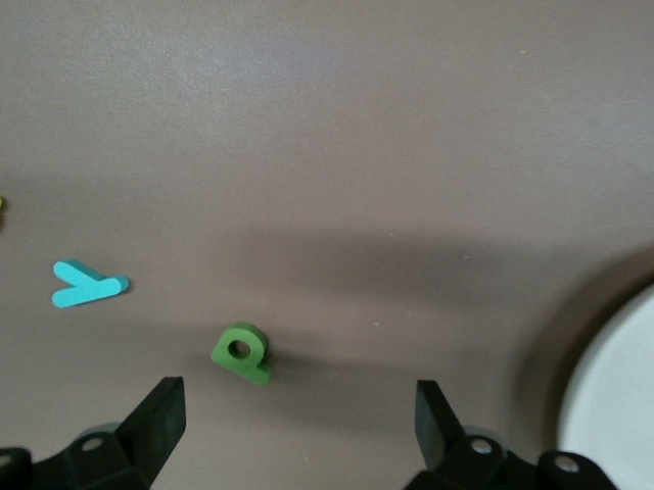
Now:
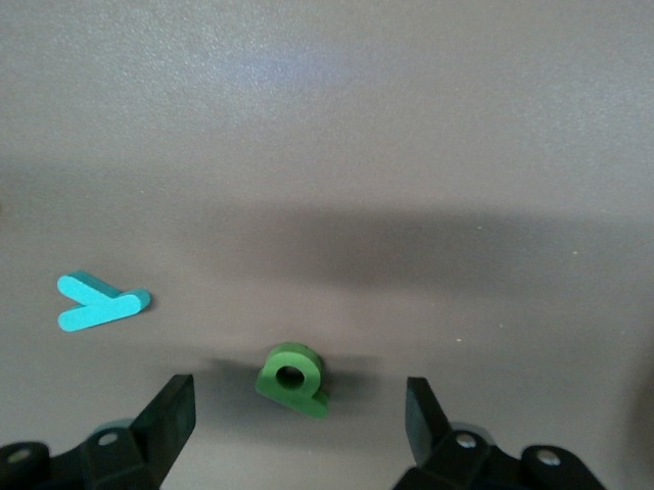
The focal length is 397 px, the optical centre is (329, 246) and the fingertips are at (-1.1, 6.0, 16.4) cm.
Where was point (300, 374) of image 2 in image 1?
[247, 347]
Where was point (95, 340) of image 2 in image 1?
[80, 315]
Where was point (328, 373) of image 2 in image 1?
[271, 347]
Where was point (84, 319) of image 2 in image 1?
[73, 297]
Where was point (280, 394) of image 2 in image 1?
[230, 363]
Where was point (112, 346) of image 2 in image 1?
[95, 321]
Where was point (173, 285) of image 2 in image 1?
[148, 273]
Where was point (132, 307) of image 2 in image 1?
[113, 289]
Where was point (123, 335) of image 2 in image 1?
[103, 311]
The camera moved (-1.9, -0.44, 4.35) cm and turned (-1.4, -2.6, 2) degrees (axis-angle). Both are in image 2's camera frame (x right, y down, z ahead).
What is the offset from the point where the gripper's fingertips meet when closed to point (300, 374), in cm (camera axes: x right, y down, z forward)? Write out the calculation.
Match in image 1: (247, 347)
Lens distortion: small
Corrected for the turn = (247, 347) rotated by (1.4, 2.6, -2) degrees = (269, 338)
Shift in y = 338 - 374 = -36 px
Pixels from centre = 338 - 246 = 92 px
Depth = (focal length · move down - pixels from centre · move ahead) / shift = (397 · (-0.44) - 92 · 4.35) / (-36) = (-174.68 - 400.2) / (-36) = -574.88 / (-36) = 16.0 cm
Right of the camera = (x - centre x) · depth / focal length = (300 - 329) · 16.0 / 397 = -1.2 cm
Down from the camera = (y - centre y) · depth / focal length = (374 - 246) · 16.0 / 397 = 5.2 cm
From the fingertips = (right, down, depth) - fingertips = (-1.2, 5.2, 16.0) - (-1.1, 6.0, 16.4) = (-0.1, -0.8, -0.4) cm
Between the fingers? yes
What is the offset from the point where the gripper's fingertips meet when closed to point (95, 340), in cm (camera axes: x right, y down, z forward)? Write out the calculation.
Match in image 1: (80, 315)
Lens distortion: small
Corrected for the turn = (80, 315) rotated by (1.4, 2.6, -2) degrees = (108, 311)
Shift in y = 311 - 340 = -29 px
Pixels from centre = 311 - 246 = 65 px
Depth = (focal length · move down - pixels from centre · move ahead) / shift = (397 · (-0.44) - 65 · 4.35) / (-29) = (-174.68 - 282.75) / (-29) = -457.43 / (-29) = 15.8 cm
Right of the camera = (x - centre x) · depth / focal length = (95 - 329) · 15.8 / 397 = -9.3 cm
Down from the camera = (y - centre y) · depth / focal length = (340 - 246) · 15.8 / 397 = 3.7 cm
From the fingertips = (right, down, depth) - fingertips = (-9.3, 3.7, 15.8) - (-1.1, 6.0, 16.4) = (-8.2, -2.3, -0.6) cm
Between the fingers? no
